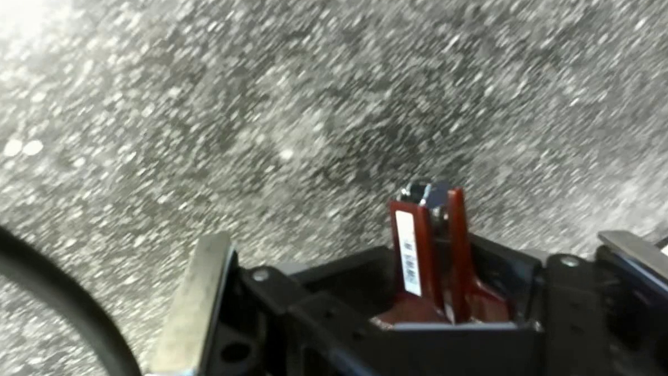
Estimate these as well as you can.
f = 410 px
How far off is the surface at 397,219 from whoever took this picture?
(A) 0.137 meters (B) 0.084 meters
A
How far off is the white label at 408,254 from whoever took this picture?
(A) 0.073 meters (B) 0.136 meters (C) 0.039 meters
B
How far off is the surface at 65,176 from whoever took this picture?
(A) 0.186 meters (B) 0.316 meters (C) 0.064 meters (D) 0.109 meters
A
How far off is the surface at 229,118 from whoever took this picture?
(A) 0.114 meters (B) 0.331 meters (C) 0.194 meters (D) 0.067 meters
C
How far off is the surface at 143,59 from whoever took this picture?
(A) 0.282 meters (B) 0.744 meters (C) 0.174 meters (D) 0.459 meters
C
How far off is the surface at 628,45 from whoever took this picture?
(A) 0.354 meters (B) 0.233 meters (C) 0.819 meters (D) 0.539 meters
B
